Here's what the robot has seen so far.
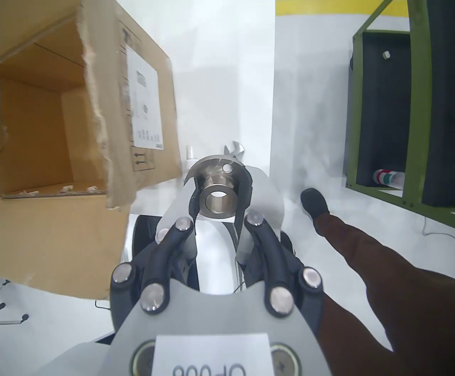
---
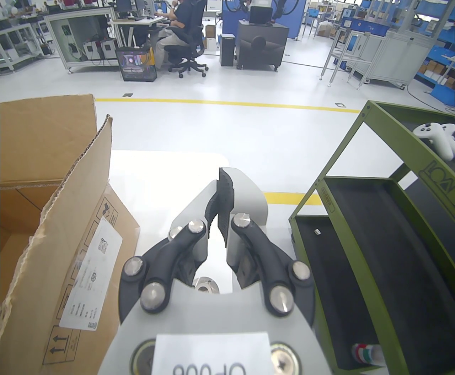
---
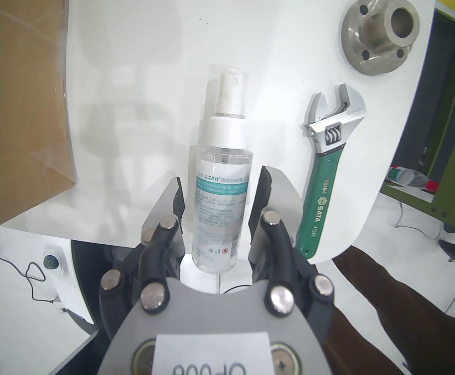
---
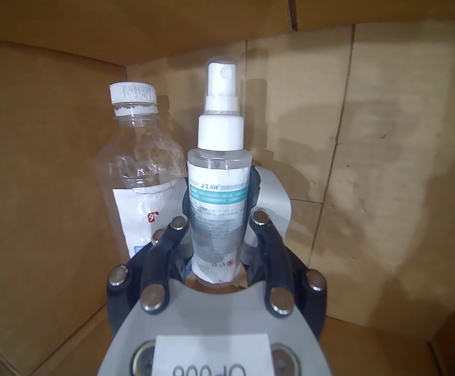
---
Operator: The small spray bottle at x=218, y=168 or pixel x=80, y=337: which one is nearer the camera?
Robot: The small spray bottle at x=218, y=168
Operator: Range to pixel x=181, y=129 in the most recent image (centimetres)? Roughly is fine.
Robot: 15 centimeters
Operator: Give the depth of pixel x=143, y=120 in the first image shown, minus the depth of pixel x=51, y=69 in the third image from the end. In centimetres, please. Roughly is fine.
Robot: -268 centimeters
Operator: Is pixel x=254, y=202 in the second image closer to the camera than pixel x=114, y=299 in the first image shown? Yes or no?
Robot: No
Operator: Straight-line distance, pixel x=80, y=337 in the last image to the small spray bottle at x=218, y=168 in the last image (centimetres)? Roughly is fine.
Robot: 18 centimeters
